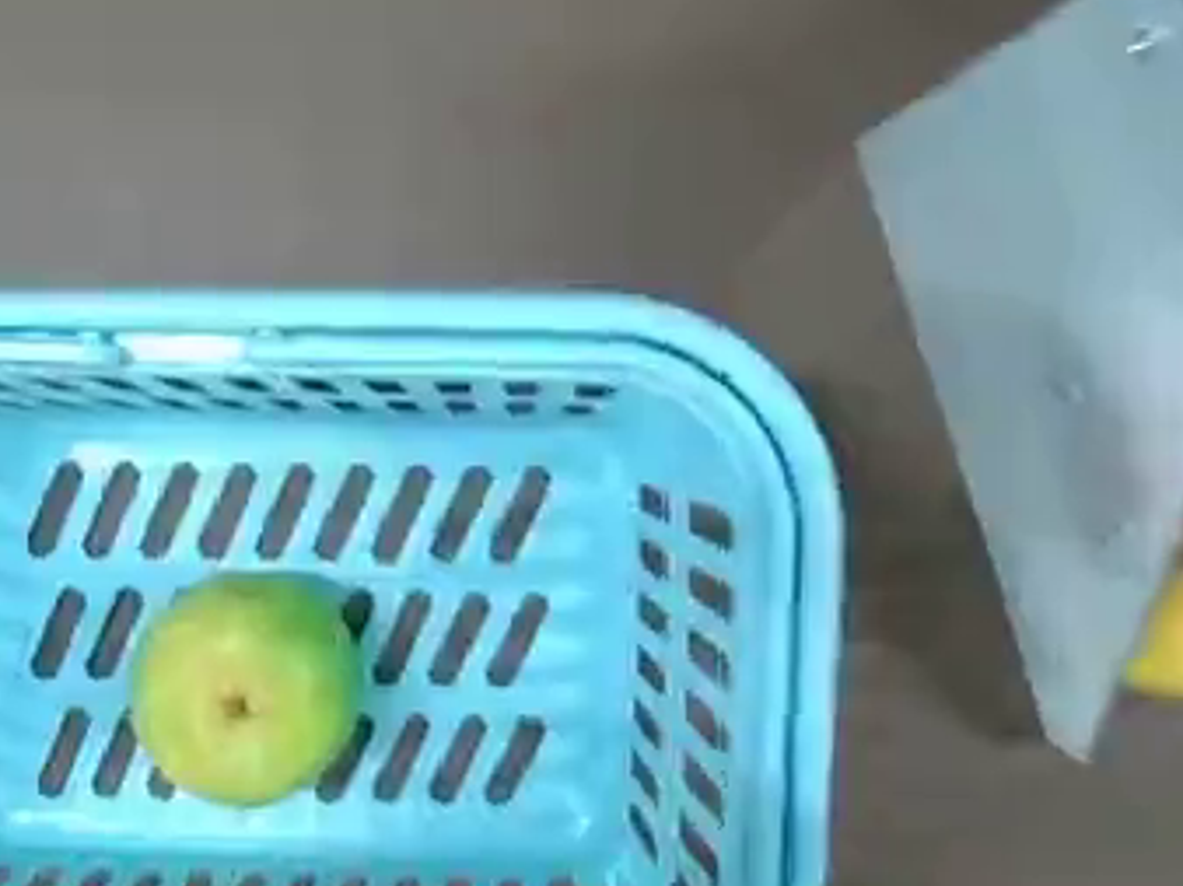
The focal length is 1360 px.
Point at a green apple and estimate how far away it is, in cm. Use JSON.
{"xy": [250, 670], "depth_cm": 45.0}
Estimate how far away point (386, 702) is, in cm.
52.1
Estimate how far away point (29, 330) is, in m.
0.328
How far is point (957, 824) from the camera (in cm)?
51.8
